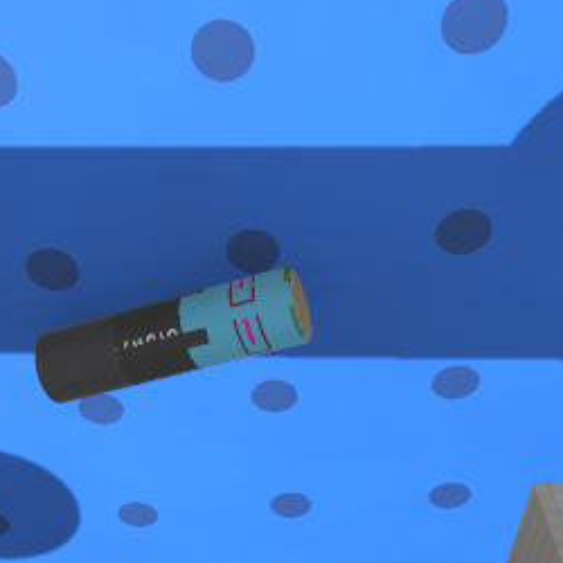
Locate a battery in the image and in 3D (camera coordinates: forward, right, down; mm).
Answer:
[174,336], at (168, -25, 12)

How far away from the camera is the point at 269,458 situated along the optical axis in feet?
0.721

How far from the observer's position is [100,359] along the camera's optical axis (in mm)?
171

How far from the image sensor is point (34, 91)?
0.486ft

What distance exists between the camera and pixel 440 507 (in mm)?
235

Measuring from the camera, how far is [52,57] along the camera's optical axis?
0.472 feet

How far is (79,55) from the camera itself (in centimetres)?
14.4

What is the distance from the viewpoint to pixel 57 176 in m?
0.160

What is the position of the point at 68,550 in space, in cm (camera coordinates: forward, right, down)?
(24.8, -7.2, 9.0)

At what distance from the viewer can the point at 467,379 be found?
20.1 centimetres

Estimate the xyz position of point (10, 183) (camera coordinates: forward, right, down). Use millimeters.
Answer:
(161, -61, -22)
